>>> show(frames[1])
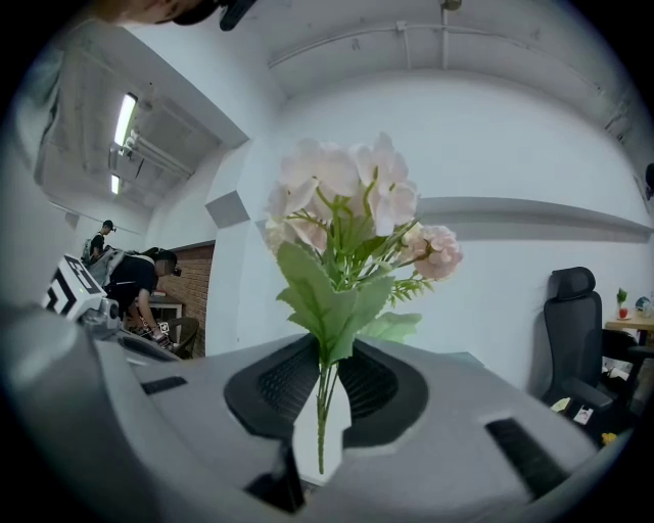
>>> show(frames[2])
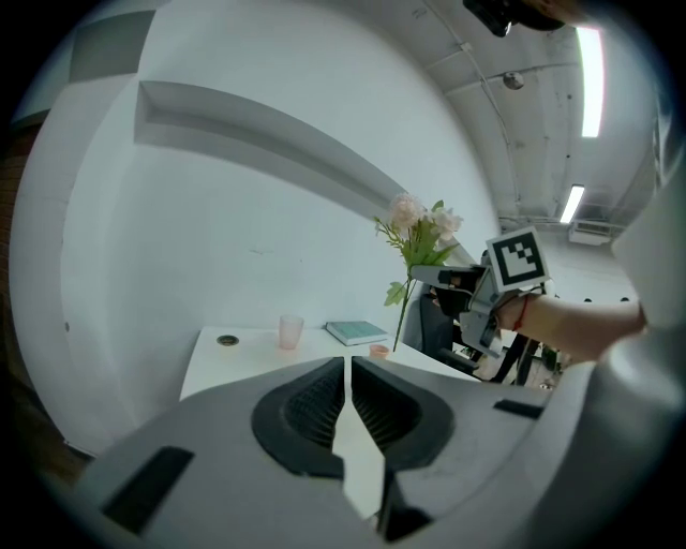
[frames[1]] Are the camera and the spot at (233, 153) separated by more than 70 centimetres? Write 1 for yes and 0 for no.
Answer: 1
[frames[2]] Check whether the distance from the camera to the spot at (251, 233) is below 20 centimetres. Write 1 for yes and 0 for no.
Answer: 0
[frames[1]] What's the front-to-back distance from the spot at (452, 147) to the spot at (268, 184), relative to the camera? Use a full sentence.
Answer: Relative to the spot at (452, 147), the spot at (268, 184) is further back by 39.4 centimetres.
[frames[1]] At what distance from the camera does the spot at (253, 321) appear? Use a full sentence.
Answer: The camera's distance to the spot at (253, 321) comes out to 88.5 centimetres.
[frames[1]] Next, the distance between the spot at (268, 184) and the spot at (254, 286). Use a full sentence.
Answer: The distance from the spot at (268, 184) to the spot at (254, 286) is 70.4 centimetres.
